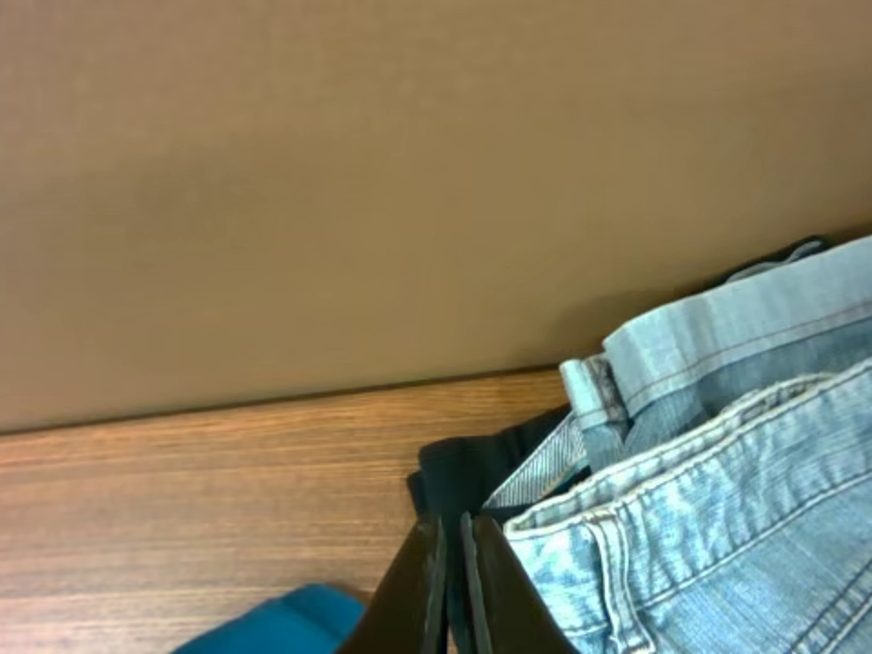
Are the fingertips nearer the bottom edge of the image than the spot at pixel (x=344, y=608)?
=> No.
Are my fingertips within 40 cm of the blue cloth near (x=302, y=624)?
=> Yes.
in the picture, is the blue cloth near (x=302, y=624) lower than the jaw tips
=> Yes.
